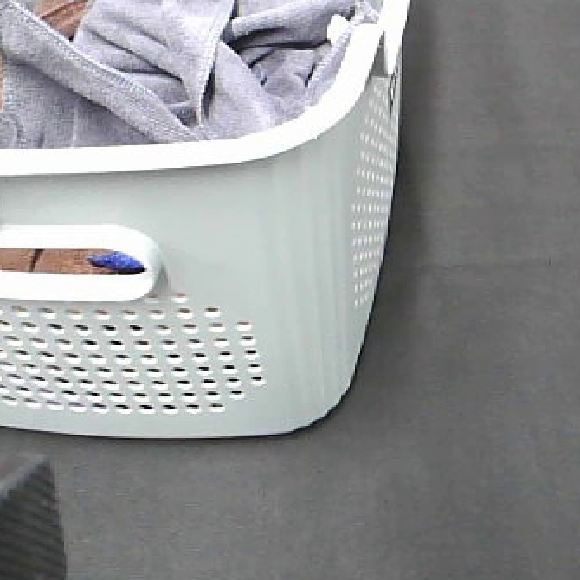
Imagine someone sliding the towel @ [186, 37] over to the grey perforated basket @ [274, 267]. Right or left, in the image?
right
The grey perforated basket @ [274, 267] is the target. Does the towel @ [186, 37] need to go farther from the camera or closer to it to reach it? Answer with one word.
closer
In the photo, compared with the grey perforated basket @ [274, 267], is the towel @ [186, 37] down or up?
up
